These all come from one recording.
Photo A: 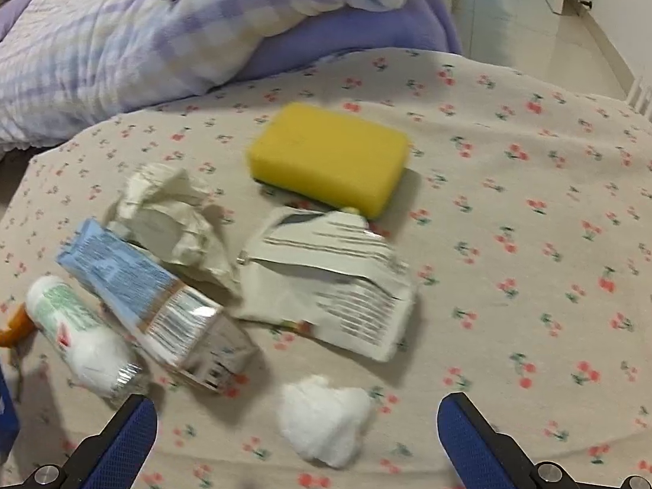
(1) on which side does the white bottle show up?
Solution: left
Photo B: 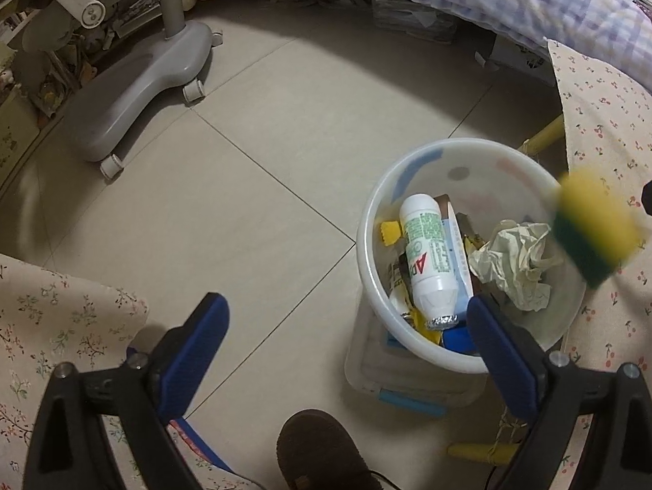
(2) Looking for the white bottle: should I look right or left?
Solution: right
